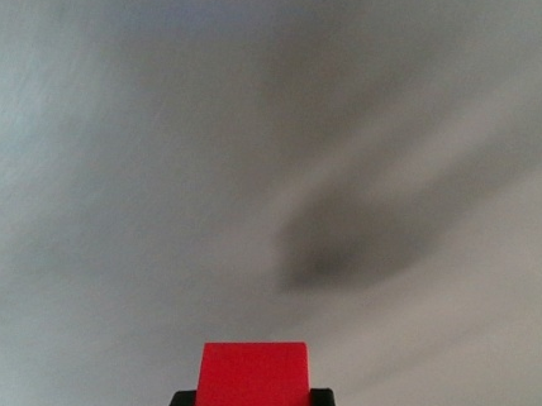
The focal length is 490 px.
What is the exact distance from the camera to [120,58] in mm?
151

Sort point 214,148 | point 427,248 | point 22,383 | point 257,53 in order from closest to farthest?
point 257,53 < point 214,148 < point 427,248 < point 22,383

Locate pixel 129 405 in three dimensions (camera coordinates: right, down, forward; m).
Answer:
(-0.080, 0.115, 0.272)

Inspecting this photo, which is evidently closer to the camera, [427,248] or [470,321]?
[427,248]

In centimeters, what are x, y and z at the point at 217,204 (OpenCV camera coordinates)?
(-2.0, 0.1, 18.3)

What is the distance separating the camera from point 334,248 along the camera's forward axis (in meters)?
0.195

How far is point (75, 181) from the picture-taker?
179mm

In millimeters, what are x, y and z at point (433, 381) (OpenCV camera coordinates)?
(86, 94, 250)

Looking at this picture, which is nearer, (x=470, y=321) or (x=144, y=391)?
(x=470, y=321)

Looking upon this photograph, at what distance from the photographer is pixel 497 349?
0.231m

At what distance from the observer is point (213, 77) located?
15.4 cm

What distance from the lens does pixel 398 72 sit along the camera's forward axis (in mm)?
150

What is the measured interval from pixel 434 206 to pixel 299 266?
0.059 m

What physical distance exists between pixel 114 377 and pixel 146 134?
0.495ft

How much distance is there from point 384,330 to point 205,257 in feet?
0.301

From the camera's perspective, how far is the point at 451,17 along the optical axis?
14.0 cm

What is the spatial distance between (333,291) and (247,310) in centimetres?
4.0

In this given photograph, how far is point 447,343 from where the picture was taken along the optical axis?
0.754 feet

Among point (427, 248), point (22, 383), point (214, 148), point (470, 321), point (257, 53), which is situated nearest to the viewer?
point (257, 53)

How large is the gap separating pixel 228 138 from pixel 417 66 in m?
0.064

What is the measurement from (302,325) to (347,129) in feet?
0.336

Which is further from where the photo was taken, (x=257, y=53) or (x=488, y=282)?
(x=488, y=282)

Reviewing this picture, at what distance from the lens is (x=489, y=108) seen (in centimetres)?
15.6
